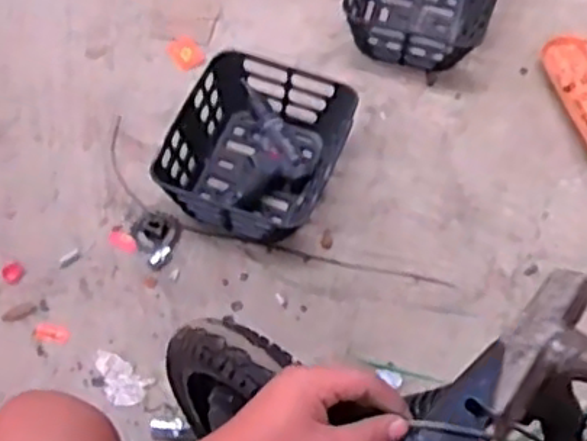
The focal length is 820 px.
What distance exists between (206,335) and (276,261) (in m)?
0.498

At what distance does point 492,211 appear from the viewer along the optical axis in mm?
1496

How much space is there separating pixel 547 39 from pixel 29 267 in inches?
45.37

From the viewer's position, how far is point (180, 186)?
137.6 centimetres

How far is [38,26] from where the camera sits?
1.639m

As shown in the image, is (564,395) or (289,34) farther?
(289,34)

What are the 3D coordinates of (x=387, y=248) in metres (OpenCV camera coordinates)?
(0.161, 0.051, 1.426)

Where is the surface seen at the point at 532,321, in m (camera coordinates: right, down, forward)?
(0.125, 0.054, 0.433)

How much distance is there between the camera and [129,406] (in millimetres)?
1207

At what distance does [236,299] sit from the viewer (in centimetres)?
131.9

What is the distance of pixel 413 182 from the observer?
1518 mm

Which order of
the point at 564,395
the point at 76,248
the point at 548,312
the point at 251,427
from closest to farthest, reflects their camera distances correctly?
the point at 548,312
the point at 251,427
the point at 564,395
the point at 76,248

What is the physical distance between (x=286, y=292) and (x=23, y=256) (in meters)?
0.439

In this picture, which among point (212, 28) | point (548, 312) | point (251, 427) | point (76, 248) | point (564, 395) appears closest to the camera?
point (548, 312)

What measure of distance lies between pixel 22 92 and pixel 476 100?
87.6cm

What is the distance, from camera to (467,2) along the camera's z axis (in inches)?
69.85

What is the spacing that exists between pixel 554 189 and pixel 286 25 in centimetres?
63.3

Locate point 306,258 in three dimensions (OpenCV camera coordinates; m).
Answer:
(0.020, 0.067, 1.386)

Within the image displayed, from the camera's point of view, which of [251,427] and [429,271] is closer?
[251,427]

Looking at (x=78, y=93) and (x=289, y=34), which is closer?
(x=78, y=93)

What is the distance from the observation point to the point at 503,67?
1712 millimetres

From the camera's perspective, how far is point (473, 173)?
154.5 cm

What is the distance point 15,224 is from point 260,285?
43.2cm
